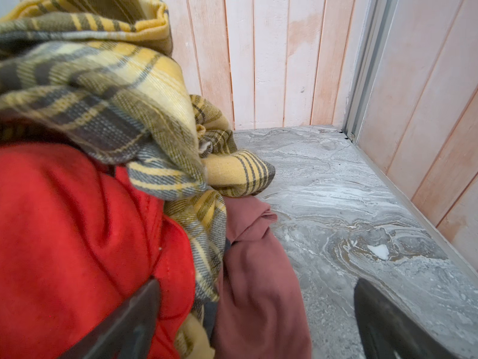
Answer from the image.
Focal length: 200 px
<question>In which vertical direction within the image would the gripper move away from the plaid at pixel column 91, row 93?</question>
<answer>down</answer>
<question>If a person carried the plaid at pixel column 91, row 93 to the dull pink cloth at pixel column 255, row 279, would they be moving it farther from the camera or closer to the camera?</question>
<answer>farther</answer>
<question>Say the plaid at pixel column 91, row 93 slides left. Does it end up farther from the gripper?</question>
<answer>yep</answer>
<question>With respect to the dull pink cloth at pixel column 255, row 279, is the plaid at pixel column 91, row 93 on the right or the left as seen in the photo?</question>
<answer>left</answer>
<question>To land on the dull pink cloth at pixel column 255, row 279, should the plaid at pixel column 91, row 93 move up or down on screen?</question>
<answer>down</answer>
